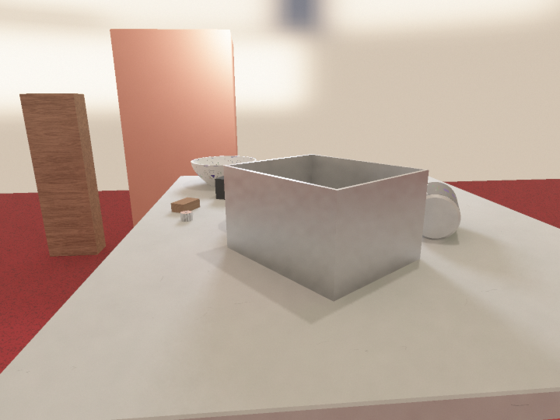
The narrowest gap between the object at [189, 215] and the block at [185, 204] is 3.5 cm.
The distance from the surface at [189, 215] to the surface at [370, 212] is 38.6 cm.
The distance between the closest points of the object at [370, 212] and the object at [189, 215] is 15.9 cm.
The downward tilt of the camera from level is 16 degrees.
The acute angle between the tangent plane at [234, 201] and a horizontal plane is 90 degrees.
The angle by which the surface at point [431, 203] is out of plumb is 0 degrees.
